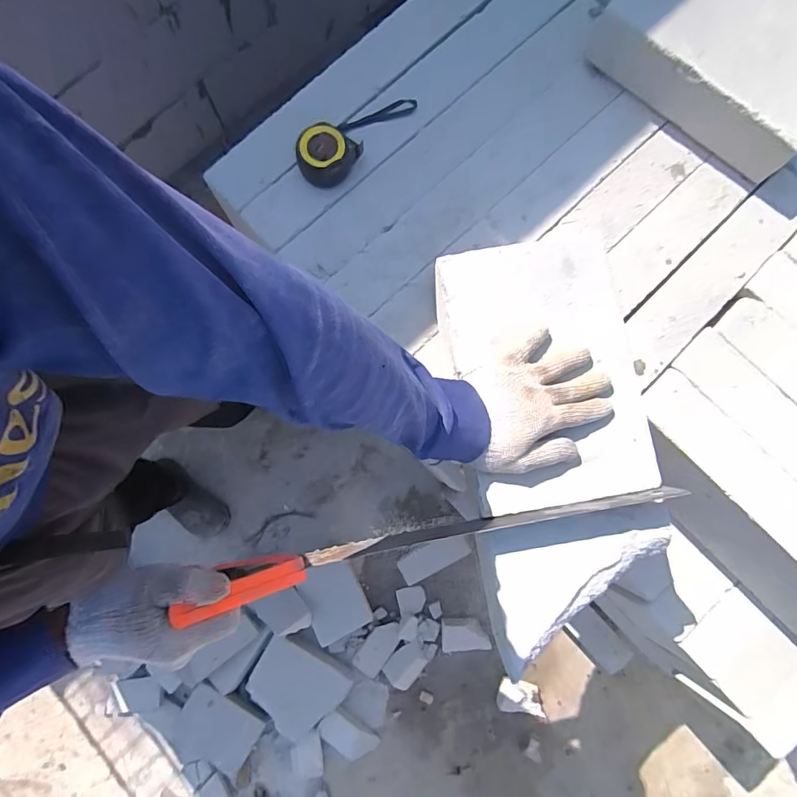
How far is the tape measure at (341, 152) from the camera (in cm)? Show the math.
Edges: (314, 187), (405, 98)
Physical size: about 16.8 cm
Apparent size = sqrt((405 - 314)^2 + (187 - 98)^2) = 127 px
Focal length: about 480 px
Distance from the camera = focal length * physical size / apparent size = 480 * 16.8 / 127 = 63.5 cm
